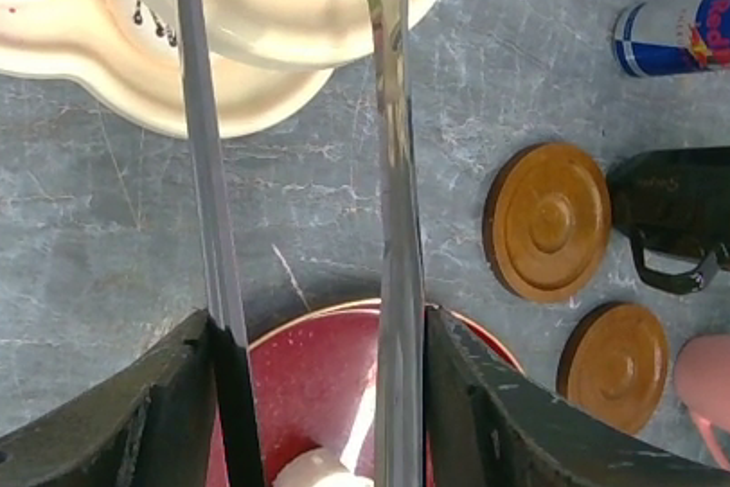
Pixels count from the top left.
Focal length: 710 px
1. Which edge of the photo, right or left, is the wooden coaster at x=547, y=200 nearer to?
right
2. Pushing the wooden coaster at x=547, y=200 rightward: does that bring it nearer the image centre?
no
